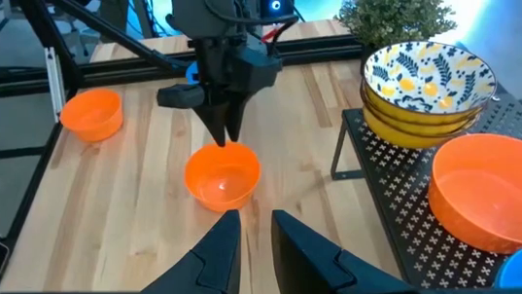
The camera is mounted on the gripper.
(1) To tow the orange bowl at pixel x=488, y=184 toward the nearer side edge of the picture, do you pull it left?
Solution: no
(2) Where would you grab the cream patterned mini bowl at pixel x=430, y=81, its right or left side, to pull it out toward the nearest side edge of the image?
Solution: right
